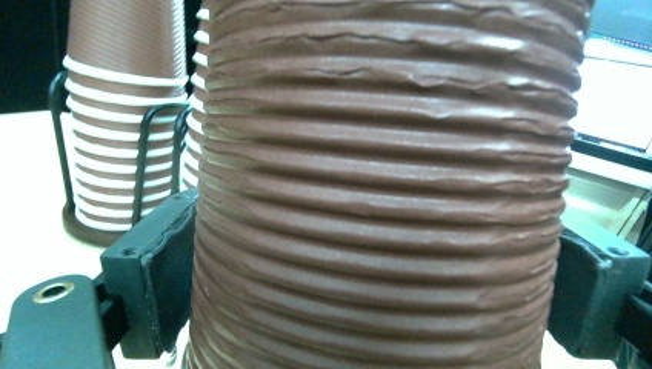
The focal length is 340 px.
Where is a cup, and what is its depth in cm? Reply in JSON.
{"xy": [385, 192], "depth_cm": 4.7}
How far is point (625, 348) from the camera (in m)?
0.068
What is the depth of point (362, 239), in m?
0.048
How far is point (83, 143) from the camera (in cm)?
26.2
